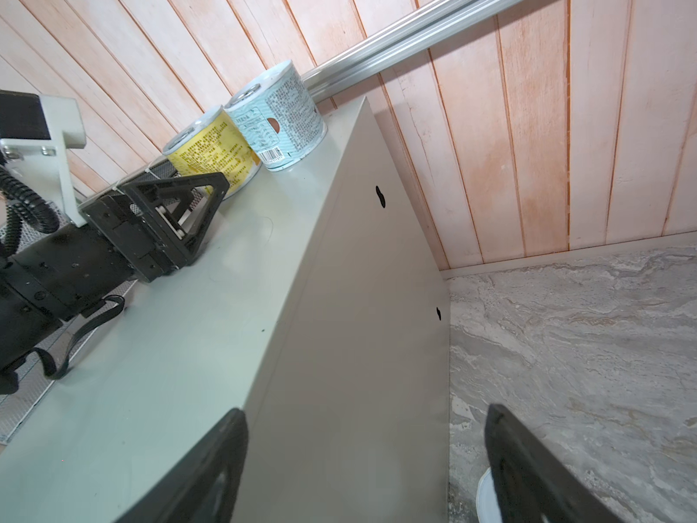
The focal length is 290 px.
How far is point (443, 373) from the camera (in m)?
0.409
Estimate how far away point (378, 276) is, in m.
0.266
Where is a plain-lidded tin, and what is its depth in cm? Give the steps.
Pixel: (273, 111)
Edge pixels: (246, 140), (310, 96)
Span in pixels = √((310 − 246)² + (140 − 96)²) = 78 px
True span ≈ 6.9 cm
Distance from the camera = focal length × true span ÷ span in pixels = 290 × 6.9 ÷ 78 = 25.7 cm
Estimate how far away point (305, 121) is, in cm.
26.7
